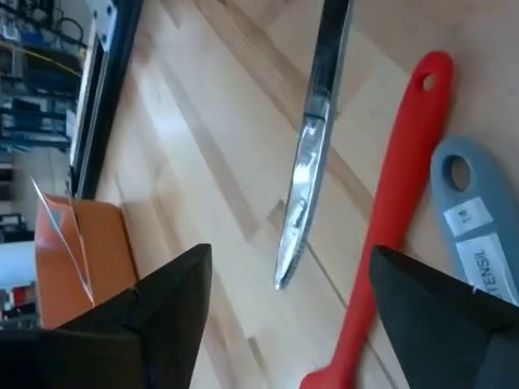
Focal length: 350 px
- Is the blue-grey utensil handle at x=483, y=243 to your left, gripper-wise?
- no
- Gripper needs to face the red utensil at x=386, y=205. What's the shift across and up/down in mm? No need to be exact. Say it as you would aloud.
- right thirty-nine millimetres / up six millimetres
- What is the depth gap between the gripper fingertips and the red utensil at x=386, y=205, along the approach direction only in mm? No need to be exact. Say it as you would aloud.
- thirty millimetres
